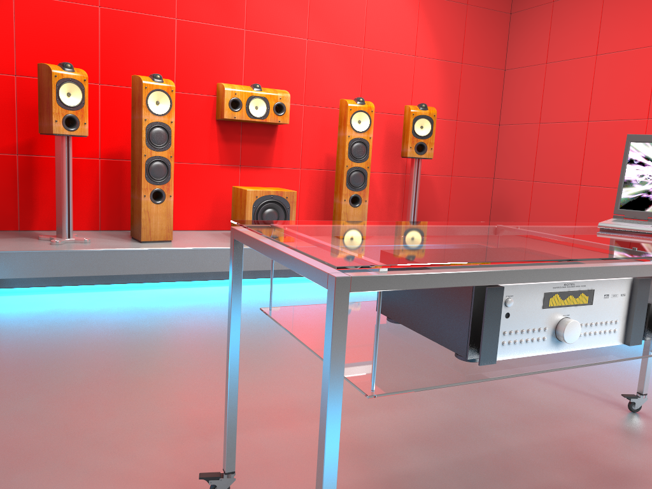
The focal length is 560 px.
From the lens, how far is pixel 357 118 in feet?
13.5

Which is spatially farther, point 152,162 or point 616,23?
point 616,23

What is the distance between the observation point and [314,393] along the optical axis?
6.72ft

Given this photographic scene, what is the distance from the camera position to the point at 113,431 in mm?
1689

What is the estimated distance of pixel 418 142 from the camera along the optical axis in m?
4.33

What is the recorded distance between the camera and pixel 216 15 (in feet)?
13.4

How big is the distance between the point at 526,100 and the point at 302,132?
6.79 feet

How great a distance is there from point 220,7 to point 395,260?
12.2 ft

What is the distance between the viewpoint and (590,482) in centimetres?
156

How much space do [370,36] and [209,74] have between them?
1.38m

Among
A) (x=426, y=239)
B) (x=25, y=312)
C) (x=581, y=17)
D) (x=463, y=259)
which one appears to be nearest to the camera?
(x=463, y=259)

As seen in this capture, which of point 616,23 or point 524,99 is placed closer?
point 616,23

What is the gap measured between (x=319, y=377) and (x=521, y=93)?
385cm

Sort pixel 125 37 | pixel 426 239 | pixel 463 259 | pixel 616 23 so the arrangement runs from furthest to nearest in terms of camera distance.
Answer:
pixel 616 23 > pixel 125 37 > pixel 426 239 > pixel 463 259

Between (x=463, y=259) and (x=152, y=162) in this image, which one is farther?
(x=152, y=162)

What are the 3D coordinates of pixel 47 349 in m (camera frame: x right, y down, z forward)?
(-1.15, 0.43, 2.33)

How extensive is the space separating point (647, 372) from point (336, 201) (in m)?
2.66

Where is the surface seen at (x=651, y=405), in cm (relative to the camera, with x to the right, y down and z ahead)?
(122, 60, 211)

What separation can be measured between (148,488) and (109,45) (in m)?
3.25

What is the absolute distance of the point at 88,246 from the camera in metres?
3.34

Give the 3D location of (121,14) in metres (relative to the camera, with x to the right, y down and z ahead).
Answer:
(-1.38, -1.55, 3.80)

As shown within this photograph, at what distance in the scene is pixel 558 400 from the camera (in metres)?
2.12

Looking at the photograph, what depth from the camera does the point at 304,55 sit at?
439cm
